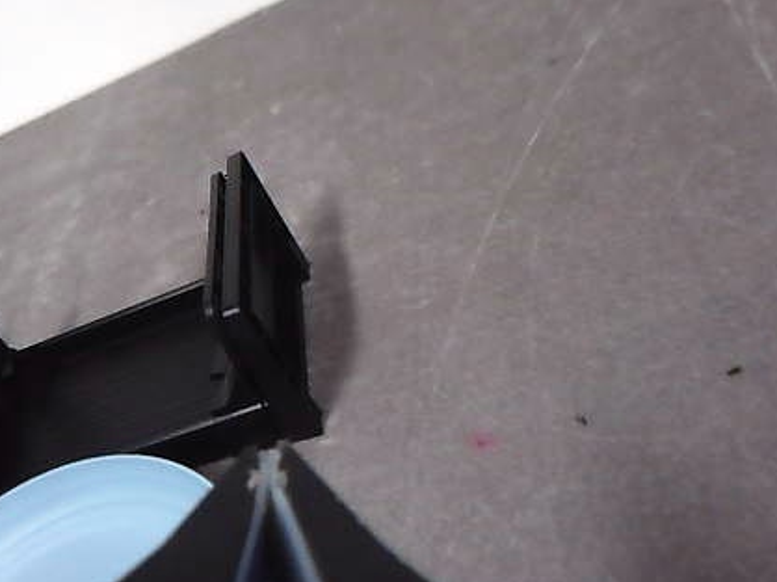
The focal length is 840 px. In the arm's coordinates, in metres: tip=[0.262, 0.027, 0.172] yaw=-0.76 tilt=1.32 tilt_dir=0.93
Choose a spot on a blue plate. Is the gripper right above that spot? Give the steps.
Blue plate: pixel (41, 560)
Going straight down, the gripper lands: below the image
Gap right in the image ~ -0.182 m
Gap up in the image ~ 0.143 m
Image right, in the arm's axes = (cos(yaw), sin(yaw)) = (cos(-0.76), sin(-0.76)) = (0.725, -0.689)
Image up, in the arm's axes = (-sin(yaw), cos(yaw)) = (0.689, 0.725)
Move = gap right * image right + gap up * image up = -0.182 * (0.725, -0.689) + 0.143 * (0.689, 0.725) = (-0.033, 0.229) m
Goal = tip + move = (0.262, 0.027) + (-0.033, 0.229) = (0.229, 0.256) m
Distance to move = sqrt((-0.033)**2 + 0.229**2) = 0.231 m
Lined up (within 0.02 m)? 0.231 >= 0.02, so no
